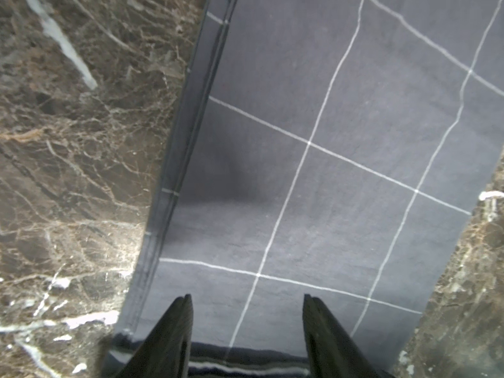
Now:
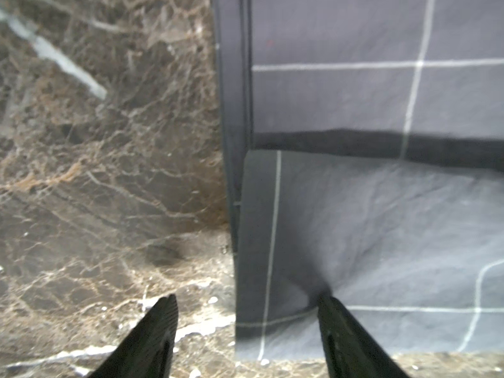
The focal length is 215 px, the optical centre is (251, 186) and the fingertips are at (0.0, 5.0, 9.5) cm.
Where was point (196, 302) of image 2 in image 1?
[110, 289]
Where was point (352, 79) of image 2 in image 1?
[270, 134]
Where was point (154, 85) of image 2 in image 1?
[141, 98]
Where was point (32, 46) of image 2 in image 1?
[40, 22]
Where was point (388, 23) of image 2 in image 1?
[297, 111]
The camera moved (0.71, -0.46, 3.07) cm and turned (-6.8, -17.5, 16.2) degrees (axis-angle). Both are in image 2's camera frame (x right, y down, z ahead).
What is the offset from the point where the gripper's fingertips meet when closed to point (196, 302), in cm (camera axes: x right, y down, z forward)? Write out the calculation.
Match in image 1: (110, 289)
Lens distortion: small
Without the rotation = (110, 289) rotated by (6.8, 17.5, -16.2) degrees = (218, 271)
Disparity in y = 271 − 302 = -31 px
Pixels from centre = 271 − 186 = 85 px
Depth = (focal length × move down − pixels from centre × move ahead) ÷ disparity = (215 × (-0.46) − 85 × 3.07) ÷ (-31) = (-98.9 − 260.95) ÷ (-31) = -359.85 ÷ (-31) = 11.6 cm
Right of the camera ≈ -3.0 cm
Down from the camera ≈ 5.8 cm
From the fingertips = (right, down, depth) − fingertips = (-3.0, 5.8, 11.6) − (0.0, 5.0, 9.5) = (-3.0, 0.8, 2.1) cm
Between the fingers? maybe
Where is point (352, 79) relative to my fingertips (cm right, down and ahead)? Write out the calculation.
Match in image 1: (270, 134)
Lens distortion: small, but non-square pixels can throw off triangulation
Estimated depth ≈ 8.1 cm
Right of the camera ≈ 3.8 cm
Down from the camera ≈ -3.8 cm
From the fingertips = (right, down, depth) − fingertips = (3.8, -3.8, 8.1) − (0.0, 5.0, 9.5) = (3.8, -8.8, -1.4) cm
Between the fingers? no
